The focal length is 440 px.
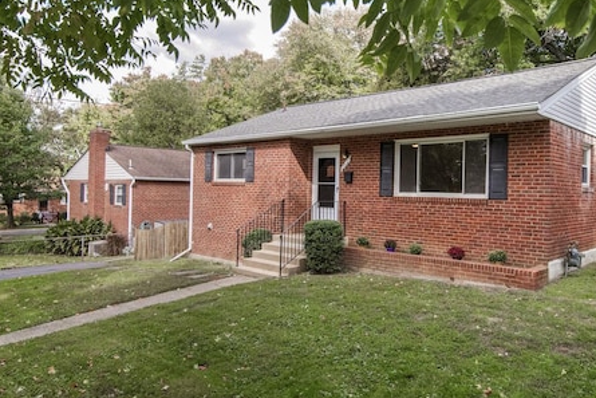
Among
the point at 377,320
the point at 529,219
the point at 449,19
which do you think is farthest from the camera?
the point at 529,219

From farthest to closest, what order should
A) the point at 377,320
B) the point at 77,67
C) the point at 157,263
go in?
the point at 157,263, the point at 377,320, the point at 77,67

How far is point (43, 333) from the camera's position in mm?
6802

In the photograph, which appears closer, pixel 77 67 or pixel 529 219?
pixel 77 67

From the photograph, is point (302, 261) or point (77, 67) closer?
point (77, 67)

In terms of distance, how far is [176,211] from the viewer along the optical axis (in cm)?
2361

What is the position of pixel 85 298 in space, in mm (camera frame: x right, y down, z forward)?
(-4027, 1884, 8824)

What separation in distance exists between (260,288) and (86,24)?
5892mm

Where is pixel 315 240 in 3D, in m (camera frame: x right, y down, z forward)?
(0.43, 0.96, 10.30)

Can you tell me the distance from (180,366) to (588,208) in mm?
9877

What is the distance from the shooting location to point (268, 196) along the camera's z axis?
42.7 feet

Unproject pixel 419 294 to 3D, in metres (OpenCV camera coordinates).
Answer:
(2.11, 1.64, 7.51)

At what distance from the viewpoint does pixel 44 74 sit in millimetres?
4677

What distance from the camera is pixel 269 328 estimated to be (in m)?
6.07

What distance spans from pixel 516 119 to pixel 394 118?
2590 mm

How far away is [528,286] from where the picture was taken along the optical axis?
768cm

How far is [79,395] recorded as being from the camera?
14.7 feet

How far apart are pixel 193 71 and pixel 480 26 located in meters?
43.7

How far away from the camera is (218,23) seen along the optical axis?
15.3ft

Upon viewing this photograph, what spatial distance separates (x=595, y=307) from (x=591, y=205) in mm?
4851

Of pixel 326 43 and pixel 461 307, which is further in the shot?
pixel 326 43

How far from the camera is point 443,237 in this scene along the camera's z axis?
963 cm

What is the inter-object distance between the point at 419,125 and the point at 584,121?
3.93 m
